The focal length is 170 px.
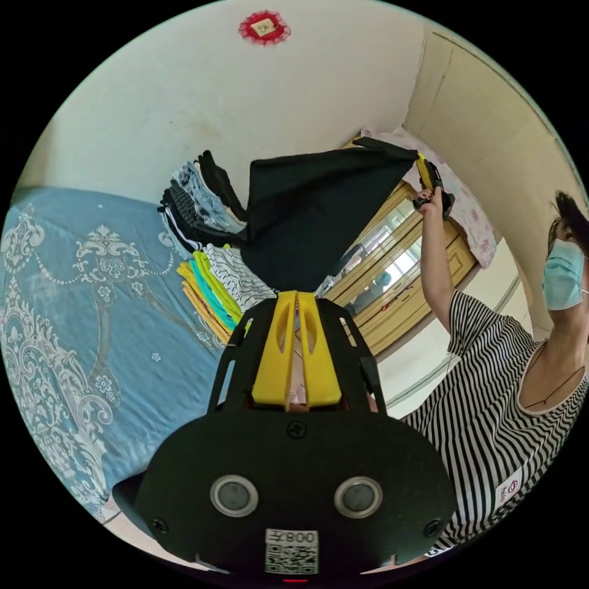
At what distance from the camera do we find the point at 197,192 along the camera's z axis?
28.17 inches

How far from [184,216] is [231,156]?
2.412 feet

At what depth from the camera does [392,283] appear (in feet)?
6.148

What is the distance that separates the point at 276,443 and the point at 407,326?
218.0cm

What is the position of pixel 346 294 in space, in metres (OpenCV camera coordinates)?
(0.582, -0.062, 2.021)

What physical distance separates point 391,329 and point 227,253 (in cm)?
188.1

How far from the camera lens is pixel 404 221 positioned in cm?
175.1

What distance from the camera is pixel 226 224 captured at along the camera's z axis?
2.772ft

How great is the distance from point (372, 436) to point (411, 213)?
7.915 ft

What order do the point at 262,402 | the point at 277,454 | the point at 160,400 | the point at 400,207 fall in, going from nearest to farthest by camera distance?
1. the point at 277,454
2. the point at 262,402
3. the point at 160,400
4. the point at 400,207

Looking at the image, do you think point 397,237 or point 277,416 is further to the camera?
point 397,237

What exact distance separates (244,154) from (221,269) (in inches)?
45.00

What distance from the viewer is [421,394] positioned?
5.349 ft

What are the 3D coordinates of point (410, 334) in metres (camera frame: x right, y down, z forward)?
(1.356, 0.419, 1.803)

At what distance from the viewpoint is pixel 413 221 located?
1690mm

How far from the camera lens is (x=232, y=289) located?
2.229 feet

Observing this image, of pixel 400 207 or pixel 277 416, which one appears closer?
pixel 277 416

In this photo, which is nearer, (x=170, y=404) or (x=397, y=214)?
(x=170, y=404)

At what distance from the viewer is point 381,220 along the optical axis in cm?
189.6

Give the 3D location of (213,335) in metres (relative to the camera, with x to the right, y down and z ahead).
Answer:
(-0.352, 0.147, 0.663)

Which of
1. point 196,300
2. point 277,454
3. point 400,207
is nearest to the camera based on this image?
point 277,454

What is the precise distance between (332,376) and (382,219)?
2347 mm

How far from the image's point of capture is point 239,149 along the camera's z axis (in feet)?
3.321
